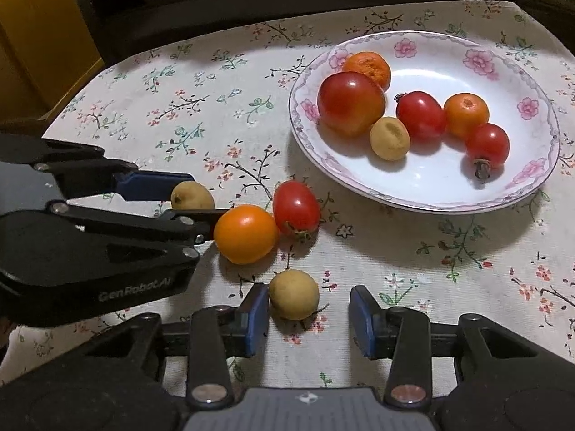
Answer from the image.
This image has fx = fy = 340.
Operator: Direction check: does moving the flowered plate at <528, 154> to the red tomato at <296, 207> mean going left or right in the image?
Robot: left
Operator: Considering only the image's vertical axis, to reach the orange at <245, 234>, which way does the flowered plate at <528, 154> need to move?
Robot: down
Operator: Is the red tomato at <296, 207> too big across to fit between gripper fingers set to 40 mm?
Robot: no
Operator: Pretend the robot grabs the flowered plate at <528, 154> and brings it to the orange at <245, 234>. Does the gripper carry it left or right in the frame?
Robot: left
